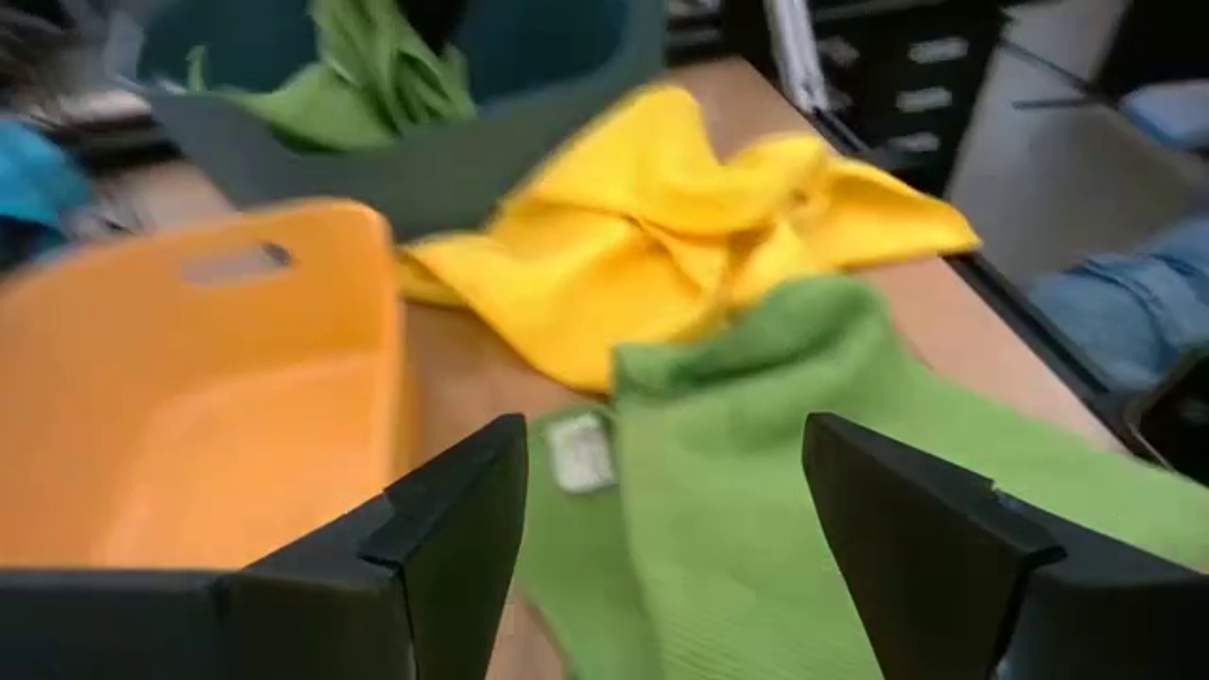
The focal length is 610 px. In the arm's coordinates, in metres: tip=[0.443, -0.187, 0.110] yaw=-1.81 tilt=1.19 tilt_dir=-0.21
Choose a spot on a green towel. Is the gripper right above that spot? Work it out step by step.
Green towel: at (677, 558)
Spot straight below the gripper: (668, 605)
Error right in the picture ≈ 0.002 m
Error up in the picture ≈ 0.012 m
Picture right, in the arm's axes = (cos(yaw), sin(yaw)) = (cos(-1.81), sin(-1.81)) = (-0.237, -0.972)
Picture up, in the arm's axes = (-sin(yaw), cos(yaw)) = (0.972, -0.237)
Move = error right × picture right + error up × picture up = 0.002 × (-0.237, -0.972) + 0.012 × (0.972, -0.237) = (0.011, -0.005) m
New position = tip + move = (0.443, -0.187) + (0.011, -0.005) = (0.454, -0.192) m
Distance to move = √(0.011² + (-0.005)²) = 0.012 m
Lined up (within 0.02 m)? 0.012 < 0.02, so yes
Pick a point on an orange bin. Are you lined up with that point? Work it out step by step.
Orange bin: at (199, 340)
Spot straight below the gripper: (668, 605)
Error right in the picture ≈ -0.200 m
Error up in the picture ≈ 0.136 m
Picture right, in the arm's axes = (cos(yaw), sin(yaw)) = (cos(-1.81), sin(-1.81)) = (-0.237, -0.972)
Picture up, in the arm's axes = (-sin(yaw), cos(yaw)) = (0.972, -0.237)
Move = error right × picture right + error up × picture up = -0.200 × (-0.237, -0.972) + 0.136 × (0.972, -0.237) = (0.180, 0.162) m
New position = tip + move = (0.443, -0.187) + (0.180, 0.162) = (0.623, -0.025) m
Distance to move = √(0.180² + 0.162²) = 0.242 m
Lined up (within 0.02 m)? 0.242 ≥ 0.02, so no
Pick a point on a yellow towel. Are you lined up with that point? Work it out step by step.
Yellow towel: at (645, 238)
Spot straight below the gripper: (668, 605)
Error right in the picture ≈ 0.001 m
Error up in the picture ≈ 0.189 m
Picture right, in the arm's axes = (cos(yaw), sin(yaw)) = (cos(-1.81), sin(-1.81)) = (-0.237, -0.972)
Picture up, in the arm's axes = (-sin(yaw), cos(yaw)) = (0.972, -0.237)
Move = error right × picture right + error up × picture up = 0.001 × (-0.237, -0.972) + 0.189 × (0.972, -0.237) = (0.183, -0.046) m
New position = tip + move = (0.443, -0.187) + (0.183, -0.046) = (0.626, -0.233) m
Distance to move = √(0.183² + (-0.046)²) = 0.189 m
Lined up (within 0.02 m)? 0.189 ≥ 0.02, so no
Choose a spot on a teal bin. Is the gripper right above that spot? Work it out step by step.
Teal bin: at (560, 53)
Spot straight below the gripper: (668, 605)
Error right in the picture ≈ -0.050 m
Error up in the picture ≈ 0.408 m
Picture right, in the arm's axes = (cos(yaw), sin(yaw)) = (cos(-1.81), sin(-1.81)) = (-0.237, -0.972)
Picture up, in the arm's axes = (-sin(yaw), cos(yaw)) = (0.972, -0.237)
Move = error right × picture right + error up × picture up = -0.050 × (-0.237, -0.972) + 0.408 × (0.972, -0.237) = (0.408, -0.048) m
New position = tip + move = (0.443, -0.187) + (0.408, -0.048) = (0.851, -0.235) m
Distance to move = √(0.408² + (-0.048)²) = 0.411 m
Lined up (within 0.02 m)? 0.411 ≥ 0.02, so no
